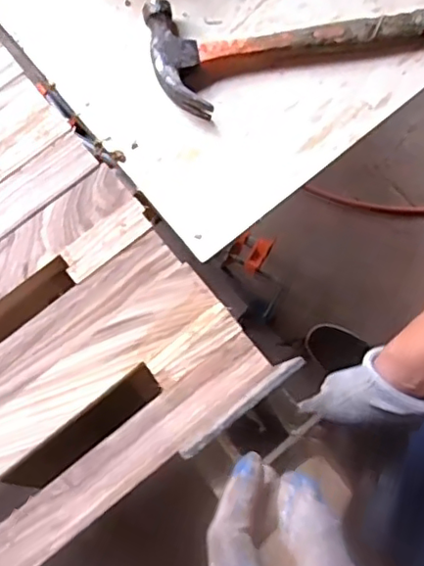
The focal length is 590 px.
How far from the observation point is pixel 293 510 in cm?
34.2

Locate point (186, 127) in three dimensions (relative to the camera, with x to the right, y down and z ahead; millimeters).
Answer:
(-28, -157, 601)

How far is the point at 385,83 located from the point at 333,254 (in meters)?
0.799

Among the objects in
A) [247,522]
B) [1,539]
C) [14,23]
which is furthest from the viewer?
[14,23]

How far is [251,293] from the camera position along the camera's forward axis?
4.061 feet

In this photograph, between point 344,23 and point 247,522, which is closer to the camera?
point 247,522

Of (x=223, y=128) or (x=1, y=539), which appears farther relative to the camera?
(x=223, y=128)

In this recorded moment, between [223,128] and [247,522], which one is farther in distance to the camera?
[223,128]

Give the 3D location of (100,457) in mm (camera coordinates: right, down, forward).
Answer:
(-91, 141, 468)

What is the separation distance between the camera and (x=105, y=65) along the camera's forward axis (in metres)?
0.599

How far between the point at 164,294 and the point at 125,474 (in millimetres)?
149

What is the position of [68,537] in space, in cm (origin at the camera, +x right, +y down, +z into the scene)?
(-11.3, 19.8, 45.1)

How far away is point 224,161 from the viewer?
23.65 inches

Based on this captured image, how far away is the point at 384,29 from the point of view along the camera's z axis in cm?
61.7

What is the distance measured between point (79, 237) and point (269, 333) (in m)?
0.846

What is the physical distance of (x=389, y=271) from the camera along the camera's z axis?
4.602ft

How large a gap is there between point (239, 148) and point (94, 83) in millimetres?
161

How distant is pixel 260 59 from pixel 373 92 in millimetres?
121

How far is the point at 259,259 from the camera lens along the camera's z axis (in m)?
1.253

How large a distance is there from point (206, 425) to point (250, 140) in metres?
0.293

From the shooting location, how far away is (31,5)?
23.89 inches

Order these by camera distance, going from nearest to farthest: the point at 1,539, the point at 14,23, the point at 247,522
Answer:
the point at 247,522 < the point at 1,539 < the point at 14,23

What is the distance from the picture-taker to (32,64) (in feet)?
1.959
